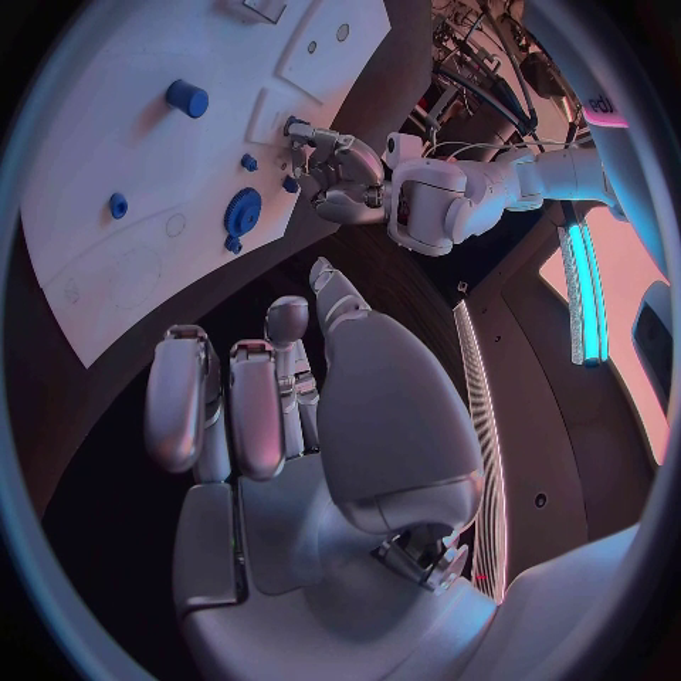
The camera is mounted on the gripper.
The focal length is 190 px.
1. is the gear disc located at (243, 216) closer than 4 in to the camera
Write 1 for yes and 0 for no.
0
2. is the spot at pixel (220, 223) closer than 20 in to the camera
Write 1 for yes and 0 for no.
1
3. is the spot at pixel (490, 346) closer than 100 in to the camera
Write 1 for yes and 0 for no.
1
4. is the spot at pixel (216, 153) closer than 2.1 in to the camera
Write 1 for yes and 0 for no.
0
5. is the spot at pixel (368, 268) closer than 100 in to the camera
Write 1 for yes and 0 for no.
1
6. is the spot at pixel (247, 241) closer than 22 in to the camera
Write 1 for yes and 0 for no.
1
